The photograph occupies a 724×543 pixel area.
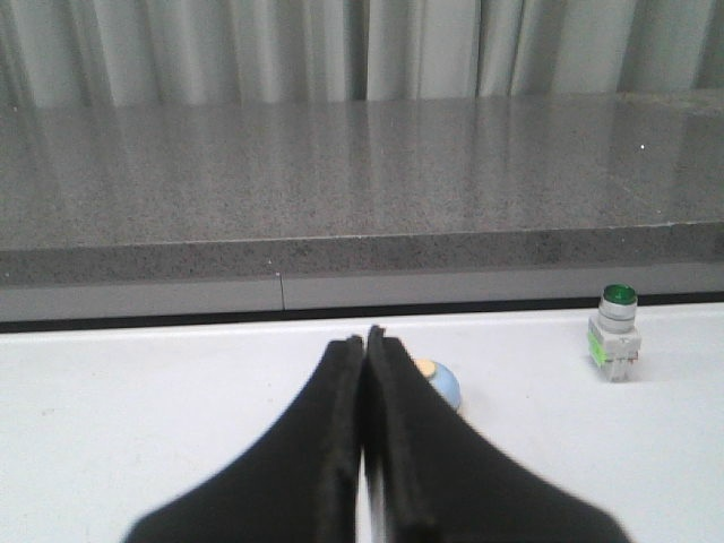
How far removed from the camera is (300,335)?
0.543m

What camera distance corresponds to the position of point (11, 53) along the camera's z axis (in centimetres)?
107.9

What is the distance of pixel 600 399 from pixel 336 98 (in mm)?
831

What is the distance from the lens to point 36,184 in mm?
677

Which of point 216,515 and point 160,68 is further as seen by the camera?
point 160,68

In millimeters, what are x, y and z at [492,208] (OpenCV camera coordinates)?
(134, -39, 575)

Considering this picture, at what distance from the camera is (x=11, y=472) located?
402 millimetres

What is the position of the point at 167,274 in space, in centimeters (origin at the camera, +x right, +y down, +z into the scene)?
(-18.6, 2.7, 53.2)

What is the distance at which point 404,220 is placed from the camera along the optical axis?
1.815ft

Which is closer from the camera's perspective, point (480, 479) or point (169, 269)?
point (480, 479)

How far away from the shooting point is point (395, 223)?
0.545 m

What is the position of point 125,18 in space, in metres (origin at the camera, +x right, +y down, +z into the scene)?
(-0.449, -0.429, 1.055)

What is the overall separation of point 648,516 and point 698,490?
4.5cm

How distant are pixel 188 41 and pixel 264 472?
111.5 cm

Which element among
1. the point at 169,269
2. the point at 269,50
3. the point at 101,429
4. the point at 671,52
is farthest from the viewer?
the point at 671,52

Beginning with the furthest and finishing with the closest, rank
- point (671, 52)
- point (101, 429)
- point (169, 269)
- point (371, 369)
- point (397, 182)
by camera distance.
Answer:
point (671, 52) > point (397, 182) > point (169, 269) > point (101, 429) > point (371, 369)

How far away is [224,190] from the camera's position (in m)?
0.645

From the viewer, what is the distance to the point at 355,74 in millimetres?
1109

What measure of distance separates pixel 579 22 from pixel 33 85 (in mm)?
1079

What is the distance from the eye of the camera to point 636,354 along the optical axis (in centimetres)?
45.7

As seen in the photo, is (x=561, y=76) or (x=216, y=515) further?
(x=561, y=76)

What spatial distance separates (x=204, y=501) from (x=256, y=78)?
1.134 m

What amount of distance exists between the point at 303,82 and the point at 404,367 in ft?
3.612
